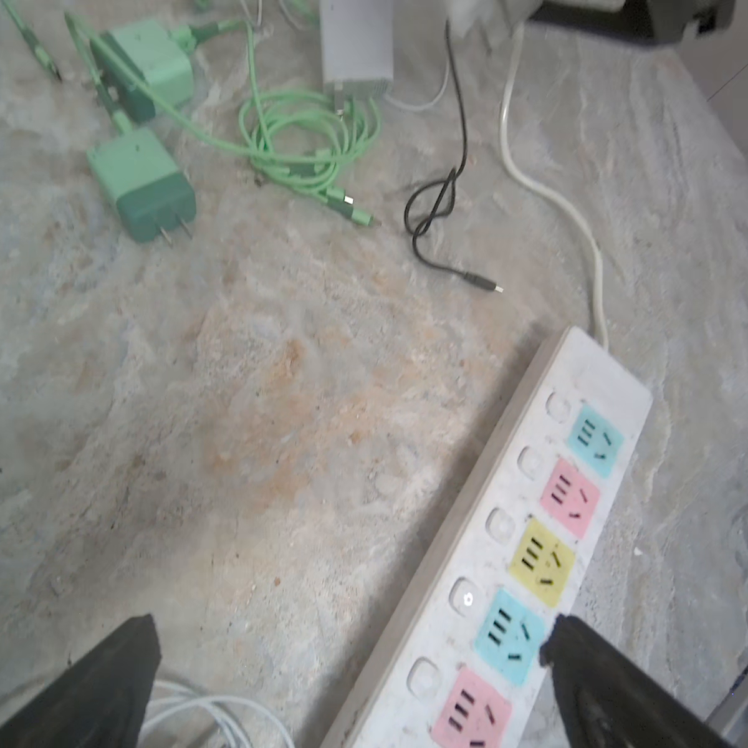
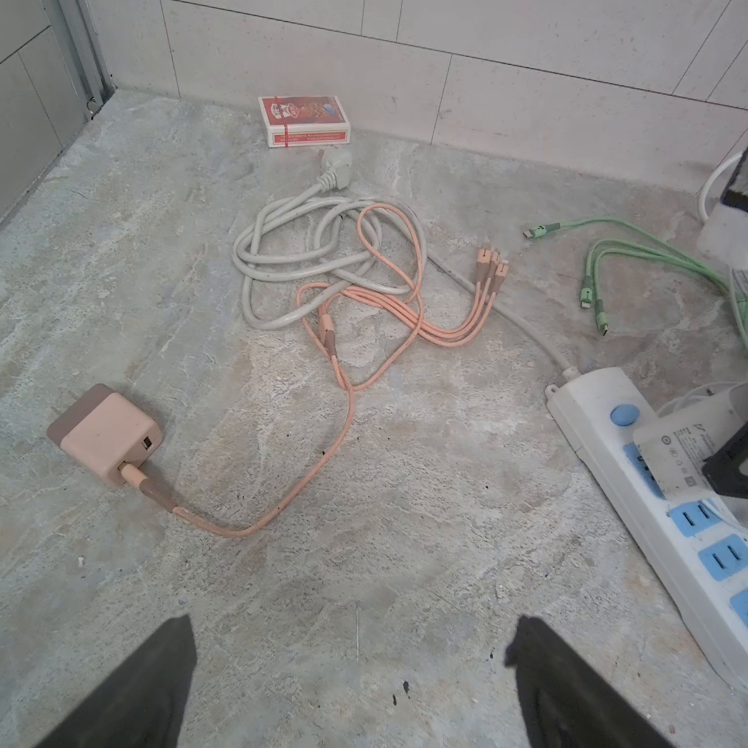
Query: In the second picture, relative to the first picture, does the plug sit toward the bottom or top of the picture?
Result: bottom
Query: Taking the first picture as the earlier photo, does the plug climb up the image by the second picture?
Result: no
